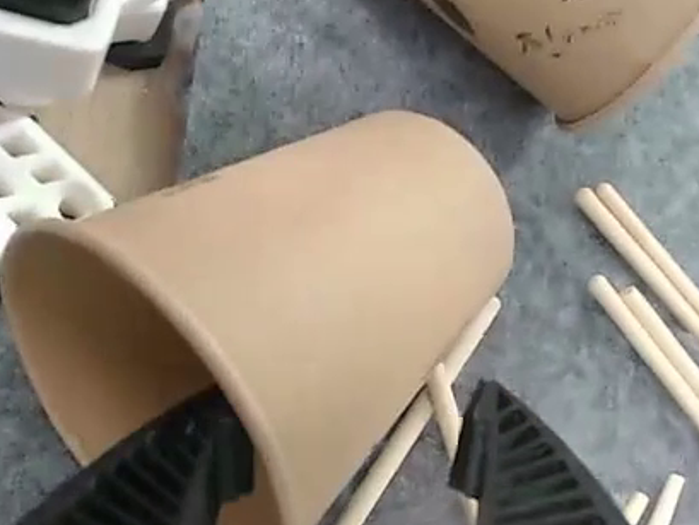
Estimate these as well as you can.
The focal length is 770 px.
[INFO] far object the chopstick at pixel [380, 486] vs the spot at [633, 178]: spot at [633, 178]
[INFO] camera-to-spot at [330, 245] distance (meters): 0.13
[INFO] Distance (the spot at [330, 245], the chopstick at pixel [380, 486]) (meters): 0.09
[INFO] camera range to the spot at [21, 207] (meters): 0.16
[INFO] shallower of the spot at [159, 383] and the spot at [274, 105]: spot at [159, 383]
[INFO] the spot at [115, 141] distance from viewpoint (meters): 0.18
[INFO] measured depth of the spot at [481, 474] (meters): 0.12
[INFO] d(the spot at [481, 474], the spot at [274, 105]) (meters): 0.12
